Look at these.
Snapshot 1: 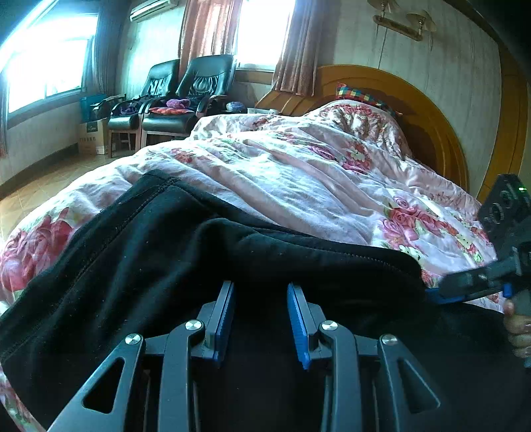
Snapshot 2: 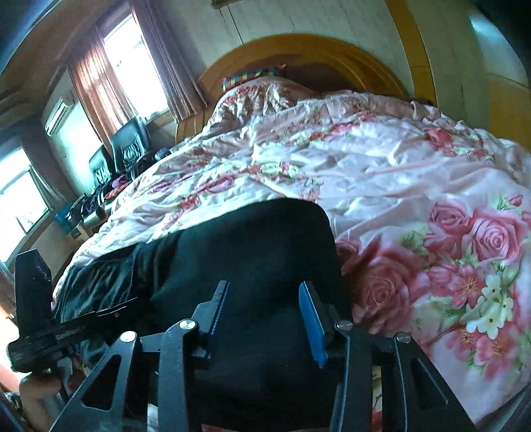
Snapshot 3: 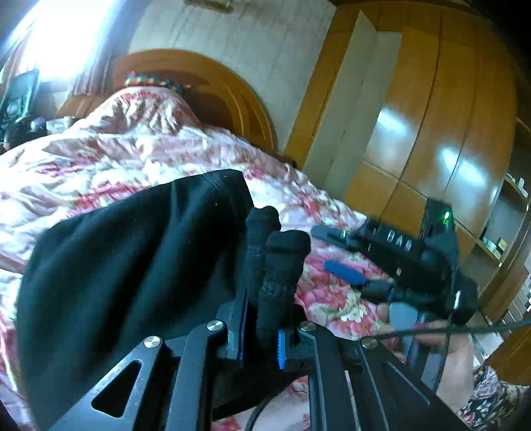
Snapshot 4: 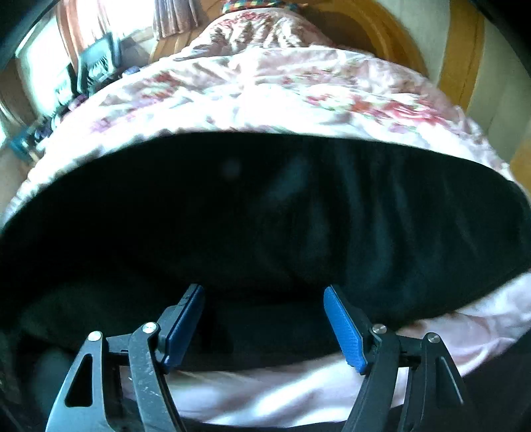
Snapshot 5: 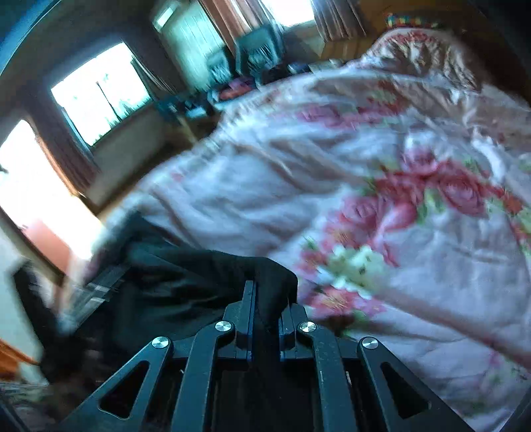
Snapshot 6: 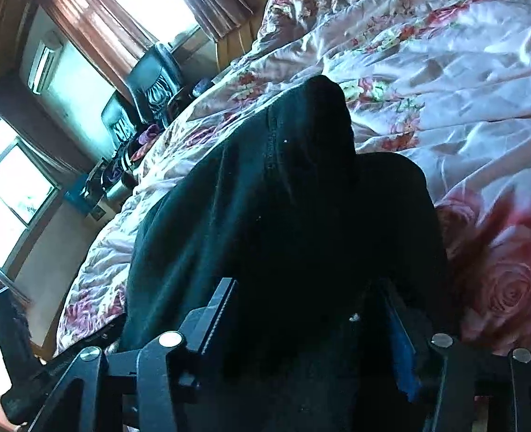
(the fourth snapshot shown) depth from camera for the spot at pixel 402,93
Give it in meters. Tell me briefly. Its depth is about 0.273 m.
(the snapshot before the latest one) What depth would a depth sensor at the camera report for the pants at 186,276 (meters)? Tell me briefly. Close to 0.155 m.
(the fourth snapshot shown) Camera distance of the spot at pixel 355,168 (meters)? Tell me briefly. Looks like 0.151 m.
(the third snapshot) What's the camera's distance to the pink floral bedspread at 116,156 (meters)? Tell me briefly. Roughly 0.497 m from the viewpoint.
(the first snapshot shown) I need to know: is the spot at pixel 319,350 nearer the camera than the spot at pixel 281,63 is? yes
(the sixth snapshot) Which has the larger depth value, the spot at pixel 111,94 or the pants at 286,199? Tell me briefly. That's the spot at pixel 111,94.
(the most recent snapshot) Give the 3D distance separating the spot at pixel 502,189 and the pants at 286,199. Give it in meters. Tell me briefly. Roughly 0.128 m.
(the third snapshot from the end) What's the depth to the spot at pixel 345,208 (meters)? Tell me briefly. The camera is 0.139 m from the spot at pixel 345,208.
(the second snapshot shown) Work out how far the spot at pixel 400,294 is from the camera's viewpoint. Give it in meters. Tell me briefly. Estimated at 0.139 m.
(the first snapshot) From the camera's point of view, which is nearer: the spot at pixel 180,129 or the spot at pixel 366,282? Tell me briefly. The spot at pixel 366,282 is the nearer one.
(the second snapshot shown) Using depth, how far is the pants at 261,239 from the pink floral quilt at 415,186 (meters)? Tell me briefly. Estimated: 0.205 m.
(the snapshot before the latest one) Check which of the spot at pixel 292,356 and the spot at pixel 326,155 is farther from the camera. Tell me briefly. The spot at pixel 326,155 sits farther back.
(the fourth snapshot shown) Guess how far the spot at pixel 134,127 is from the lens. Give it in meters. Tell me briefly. That's 0.254 m.
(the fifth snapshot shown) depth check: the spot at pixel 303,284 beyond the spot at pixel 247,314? yes
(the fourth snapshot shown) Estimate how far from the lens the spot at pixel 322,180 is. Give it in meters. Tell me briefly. Around 0.148 m.
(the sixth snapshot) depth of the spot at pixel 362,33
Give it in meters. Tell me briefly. The camera is 0.489 m from the spot at pixel 362,33.
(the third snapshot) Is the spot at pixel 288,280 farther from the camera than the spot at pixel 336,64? no
